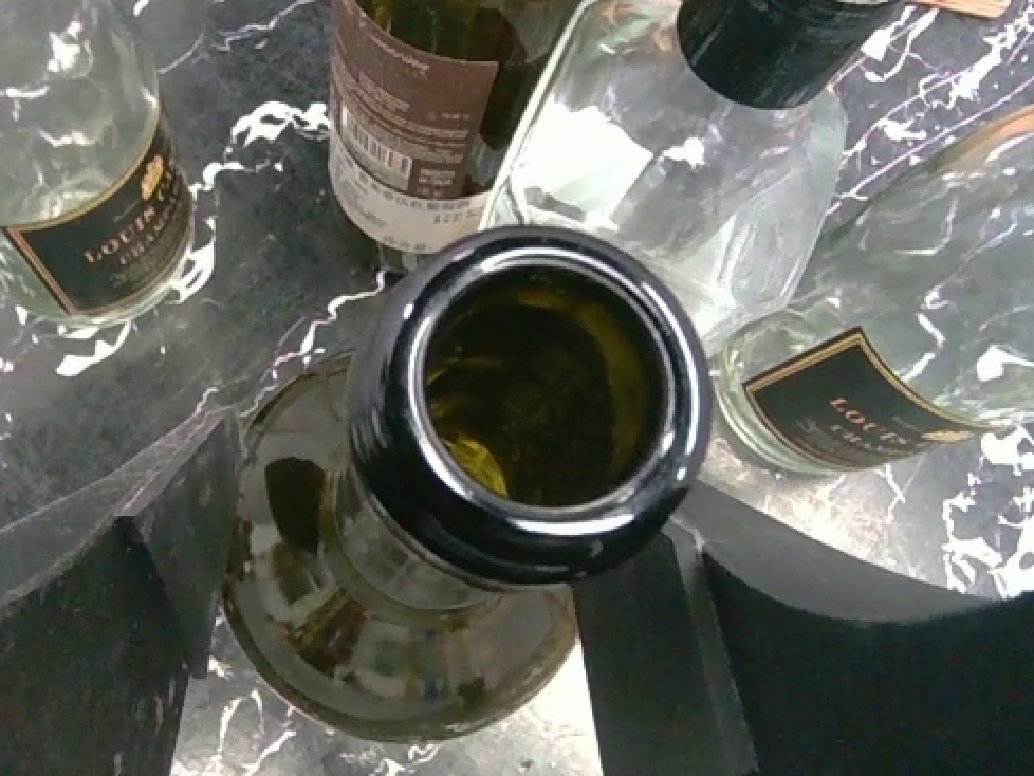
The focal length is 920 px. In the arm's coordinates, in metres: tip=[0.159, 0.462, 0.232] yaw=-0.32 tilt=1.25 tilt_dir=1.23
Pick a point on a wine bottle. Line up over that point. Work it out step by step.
Wine bottle: pixel (447, 506)
Going straight down, the gripper lands at: (362, 567)
Gap right in the picture ~ -0.001 m
Gap up in the picture ~ -0.027 m, after correcting for the viewing angle (in raw pixels, the point is above the landing spot)
Picture right, in the arm's axes = (cos(yaw), sin(yaw)) = (cos(-0.32), sin(-0.32)) = (0.949, -0.315)
Picture up, in the arm's axes = (-sin(yaw), cos(yaw)) = (0.315, 0.949)
Move = gap right * picture right + gap up * picture up = -0.001 * (0.949, -0.315) + (-0.027) * (0.315, 0.949) = (-0.009, -0.025) m
New position = tip + move = (0.159, 0.462) + (-0.009, -0.025) = (0.150, 0.437) m
Distance to move = sqrt((-0.009)**2 + (-0.025)**2) = 0.027 m
Lined up to begin with (within 0.02 m)? 0.027 >= 0.02, so no
